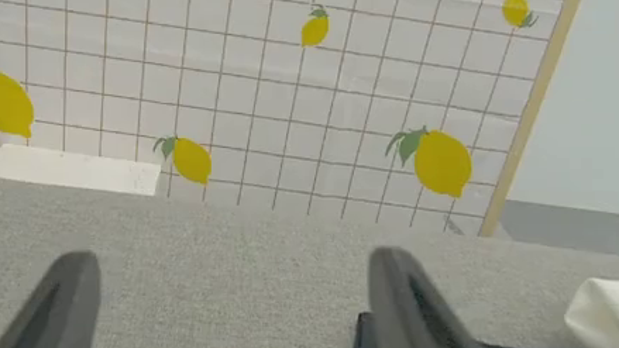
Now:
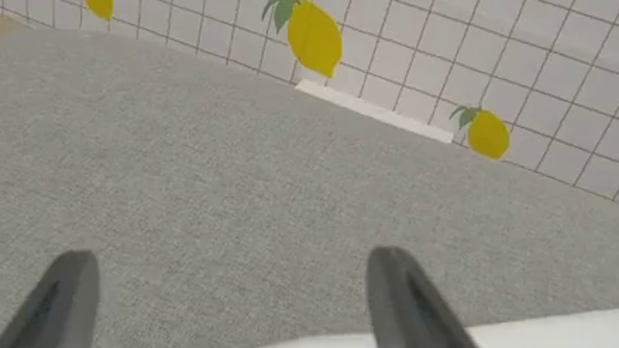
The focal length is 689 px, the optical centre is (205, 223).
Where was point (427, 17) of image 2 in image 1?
[104, 63]
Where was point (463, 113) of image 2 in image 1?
[163, 144]
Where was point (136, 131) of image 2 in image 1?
out of view
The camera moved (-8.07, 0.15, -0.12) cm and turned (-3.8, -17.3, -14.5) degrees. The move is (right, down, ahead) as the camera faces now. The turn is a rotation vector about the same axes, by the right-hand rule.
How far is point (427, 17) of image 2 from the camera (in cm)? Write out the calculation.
Same point in image 1: (104, 63)
Lens distortion: small
Without the rotation = (104, 63) rotated by (3.8, 17.3, 14.5) degrees = (362, 18)
Parallax in x = 362 - 427 = -65 px
Pixels from centre = 362 - 205 = 157 px
Depth = (focal length × move right - pixels from centre × move ahead) / parallax = (689 × (-8.07) - 157 × (-0.12)) / (-65) = (-5560.23 - (-18.84)) / (-65) = -5541.39 / (-65) = 85.3 cm
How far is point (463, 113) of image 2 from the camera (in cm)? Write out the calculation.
Same point in image 1: (163, 144)
Lens distortion: small
Without the rotation = (163, 144) rotated by (3.8, 17.3, 14.5) degrees = (401, 113)
Parallax in x = 401 - 463 = -62 px
Pixels from centre = 401 - 205 = 196 px
Depth = (focal length × move right - pixels from centre × move ahead) / parallax = (689 × (-8.07) - 196 × (-0.12)) / (-62) = (-5560.23 - (-23.52)) / (-62) = -5536.71 / (-62) = 89.3 cm
